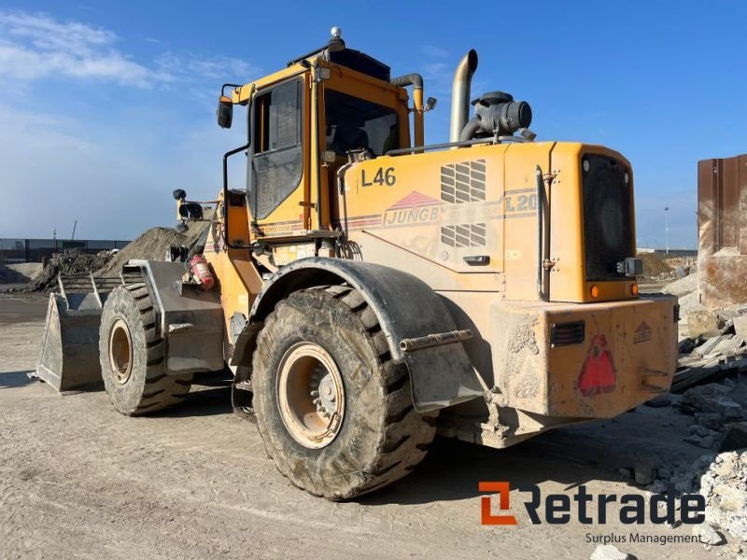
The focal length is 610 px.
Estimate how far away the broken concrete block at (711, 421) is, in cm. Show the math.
Endpoints: (694, 419), (723, 422)
Physical span ≈ 27.8 cm
Span in pixels = sqrt((723 - 694)^2 + (422 - 419)^2) = 29 px
Distance from the camera = focal length * physical span / span in pixels = 610 * 27.8 / 29 = 584.8 cm
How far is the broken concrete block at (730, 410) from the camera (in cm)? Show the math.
Endpoints: (718, 406), (746, 411)
Physical span ≈ 28.7 cm
Span in pixels = sqrt((746 - 718)^2 + (411 - 406)^2) = 28 px
Distance from the camera = focal length * physical span / span in pixels = 610 * 28.7 / 28 = 625.2 cm
